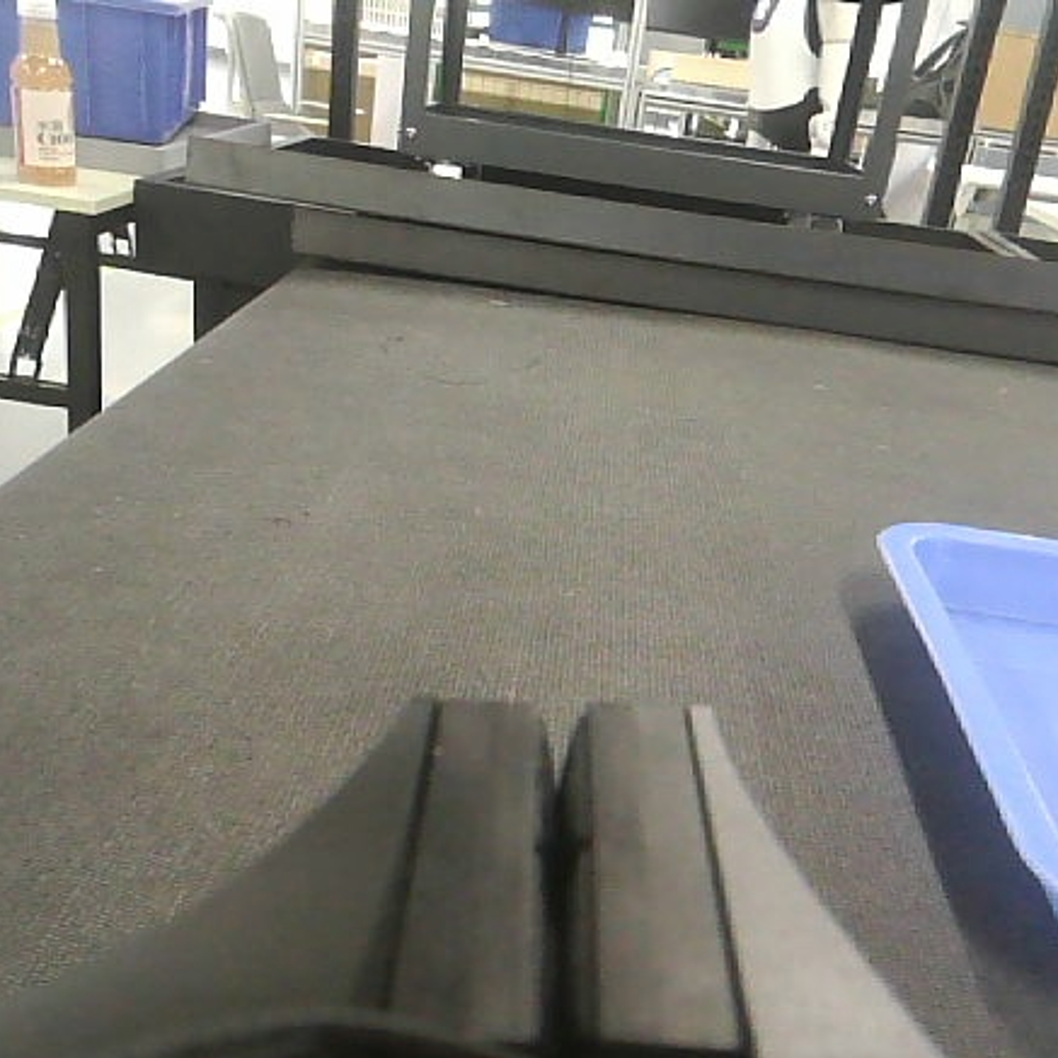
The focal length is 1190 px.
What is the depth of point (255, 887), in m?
0.081
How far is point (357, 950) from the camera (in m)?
0.073
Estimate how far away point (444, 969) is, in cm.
7.3
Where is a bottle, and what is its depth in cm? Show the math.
Pixel: (42, 78)
Edges: (14, 94), (72, 91)
Size in the image = sqrt((72 - 14)^2 + (94 - 91)^2) = 58 px
Actual size: about 5.6 cm
Distance from the camera = focal length * actual size / size in the image = 1190 * 5.6 / 58 = 114.9 cm
